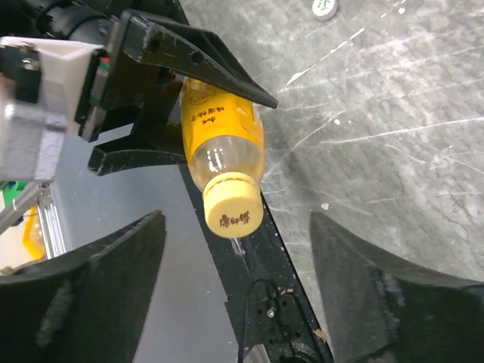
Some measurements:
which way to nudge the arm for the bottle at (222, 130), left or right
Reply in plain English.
From what I can see, left.

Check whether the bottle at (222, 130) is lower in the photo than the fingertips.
No.

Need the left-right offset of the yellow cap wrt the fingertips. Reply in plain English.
0.002 metres left.

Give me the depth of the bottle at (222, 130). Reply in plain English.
Close to 0.178 metres.

